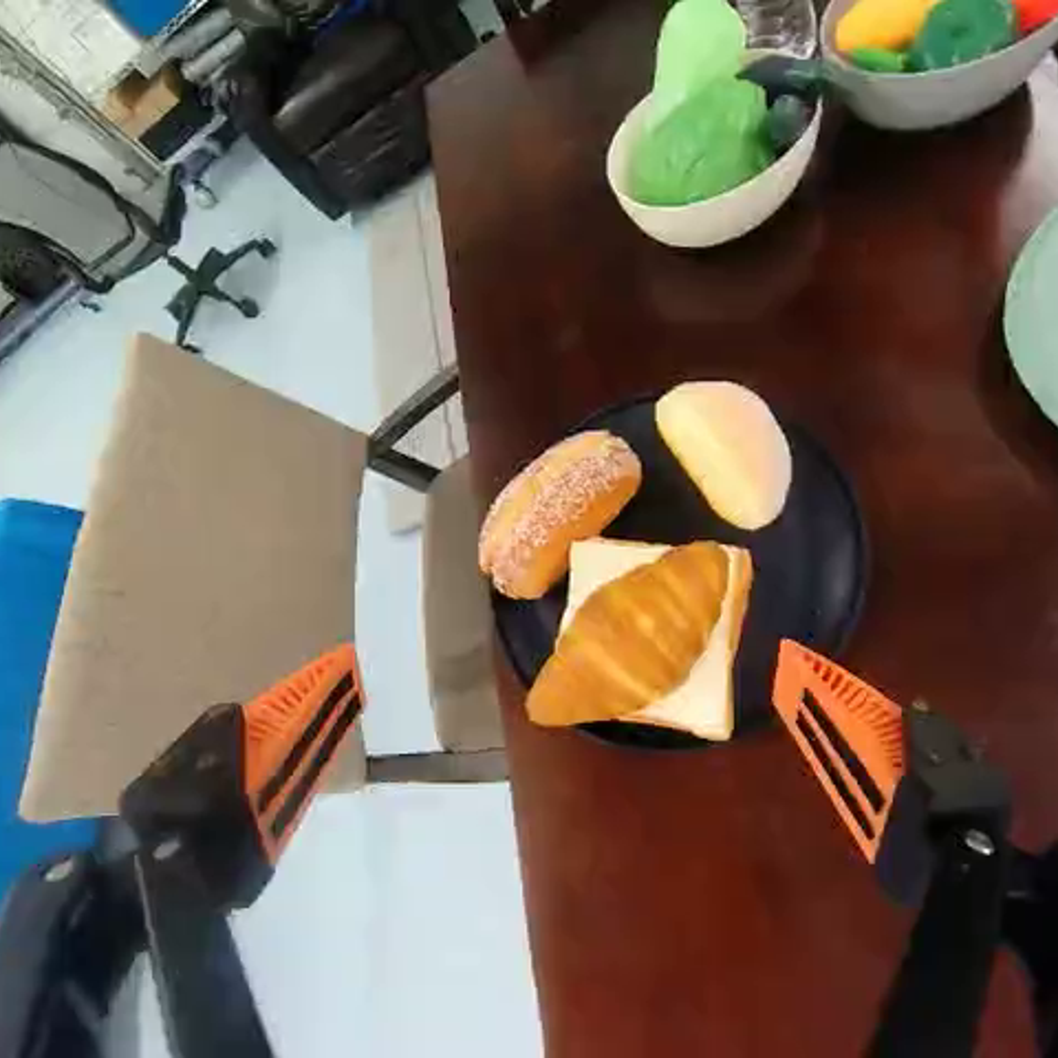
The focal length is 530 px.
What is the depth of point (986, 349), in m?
0.330
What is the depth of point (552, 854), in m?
0.334
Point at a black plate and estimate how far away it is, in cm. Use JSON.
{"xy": [825, 552], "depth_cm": 32.0}
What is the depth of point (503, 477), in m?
0.456
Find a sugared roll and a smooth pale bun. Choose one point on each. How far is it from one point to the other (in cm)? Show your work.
Sugared roll: pixel (563, 510), depth ≈ 34.8 cm
Smooth pale bun: pixel (724, 455), depth ≈ 31.7 cm
Gap in the image plane ≈ 10.2 cm
Depth gap = 34.8 - 31.7 = 3.1 cm
Total distance = sqrt(gap in the image plane^2 + depth gap^2) = sqrt(10.2^2 + 3.1^2) = 10.7 cm
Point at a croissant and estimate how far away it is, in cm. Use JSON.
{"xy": [631, 640], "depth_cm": 27.3}
